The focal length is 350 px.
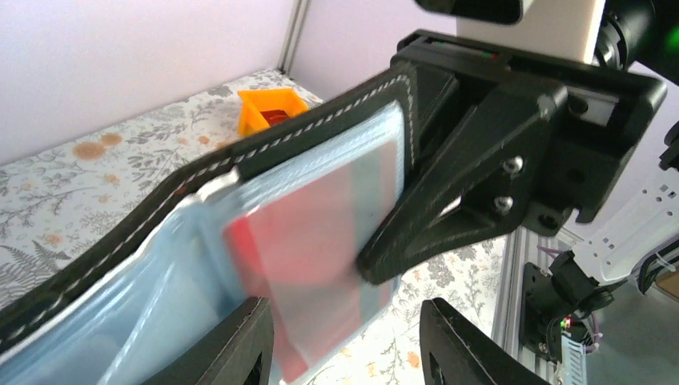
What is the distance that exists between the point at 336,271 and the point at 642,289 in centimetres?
97.5

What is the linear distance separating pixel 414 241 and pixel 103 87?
58.3 centimetres

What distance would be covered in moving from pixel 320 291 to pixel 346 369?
37.2 centimetres

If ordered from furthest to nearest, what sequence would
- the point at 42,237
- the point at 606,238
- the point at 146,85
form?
the point at 146,85, the point at 606,238, the point at 42,237

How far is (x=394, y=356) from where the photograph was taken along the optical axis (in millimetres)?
466

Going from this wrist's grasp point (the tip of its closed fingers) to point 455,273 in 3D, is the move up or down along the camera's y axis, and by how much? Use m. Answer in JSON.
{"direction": "down", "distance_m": 0.112}

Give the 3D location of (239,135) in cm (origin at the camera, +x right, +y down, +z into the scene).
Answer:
(-19.6, -10.9, 67.0)

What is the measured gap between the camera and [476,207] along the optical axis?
14.4cm

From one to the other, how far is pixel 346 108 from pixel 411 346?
0.47 m

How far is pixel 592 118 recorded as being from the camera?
0.392 feet

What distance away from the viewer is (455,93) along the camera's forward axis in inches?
5.23

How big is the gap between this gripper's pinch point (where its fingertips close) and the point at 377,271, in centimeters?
2.4

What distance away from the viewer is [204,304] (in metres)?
0.08

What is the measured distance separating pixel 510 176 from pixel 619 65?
87 mm

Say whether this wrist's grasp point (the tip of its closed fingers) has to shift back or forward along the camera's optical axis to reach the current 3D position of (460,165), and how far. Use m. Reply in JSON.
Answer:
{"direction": "forward", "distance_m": 0.018}

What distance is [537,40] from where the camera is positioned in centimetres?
13.1

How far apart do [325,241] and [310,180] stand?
0.073ft

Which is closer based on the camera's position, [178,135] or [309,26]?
[178,135]

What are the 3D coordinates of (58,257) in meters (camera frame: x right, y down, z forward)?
(-0.332, 0.078, 0.403)

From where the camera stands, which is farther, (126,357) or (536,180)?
(536,180)

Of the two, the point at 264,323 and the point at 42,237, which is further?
the point at 42,237

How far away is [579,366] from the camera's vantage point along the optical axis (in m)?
0.56

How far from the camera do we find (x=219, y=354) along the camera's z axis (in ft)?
0.21

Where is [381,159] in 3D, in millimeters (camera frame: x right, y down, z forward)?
(12, -9, 99)

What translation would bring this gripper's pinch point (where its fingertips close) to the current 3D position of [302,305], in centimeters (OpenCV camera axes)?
(-1.4, 0.1, 1.3)

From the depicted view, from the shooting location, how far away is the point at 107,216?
1.509 feet

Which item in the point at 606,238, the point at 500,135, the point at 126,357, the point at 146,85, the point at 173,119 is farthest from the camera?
the point at 173,119
